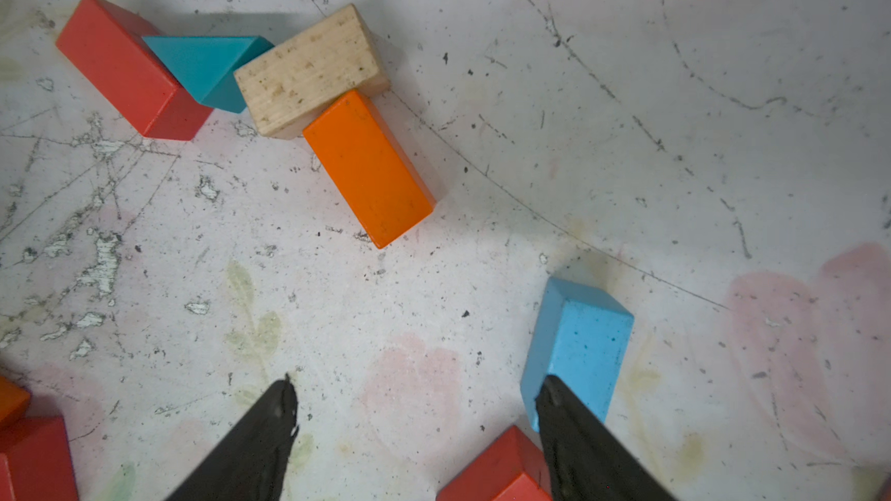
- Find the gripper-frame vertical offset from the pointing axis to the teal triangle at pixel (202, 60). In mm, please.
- Up by 72 mm.
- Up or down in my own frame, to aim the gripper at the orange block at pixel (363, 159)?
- Up.
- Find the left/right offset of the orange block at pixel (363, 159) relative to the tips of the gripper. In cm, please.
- Left by 2.2 cm.
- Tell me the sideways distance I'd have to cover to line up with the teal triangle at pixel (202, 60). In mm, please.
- Left by 94 mm.
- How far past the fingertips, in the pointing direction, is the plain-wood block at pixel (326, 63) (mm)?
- Around 92 mm.
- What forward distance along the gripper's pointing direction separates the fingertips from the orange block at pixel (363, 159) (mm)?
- Around 77 mm.
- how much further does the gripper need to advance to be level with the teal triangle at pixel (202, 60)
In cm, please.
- Around 9.9 cm.
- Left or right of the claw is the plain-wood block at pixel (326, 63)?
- Left.
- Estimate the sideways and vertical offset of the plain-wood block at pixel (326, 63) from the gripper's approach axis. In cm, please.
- Left by 3.8 cm / up by 7.2 cm.
